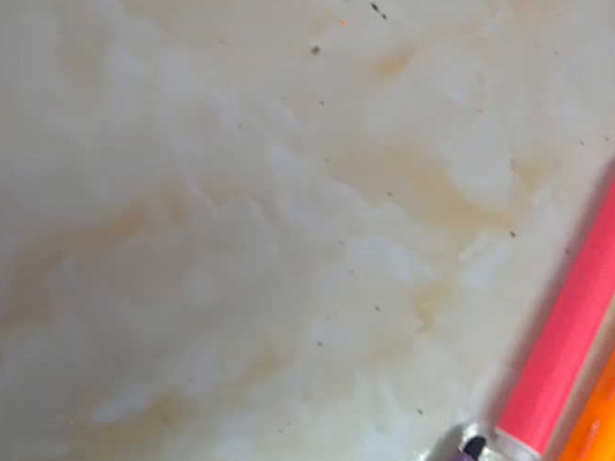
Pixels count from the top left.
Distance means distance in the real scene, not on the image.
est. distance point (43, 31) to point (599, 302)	18.4cm
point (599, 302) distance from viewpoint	19.6cm
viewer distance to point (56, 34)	18.2cm
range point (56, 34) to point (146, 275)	6.9cm
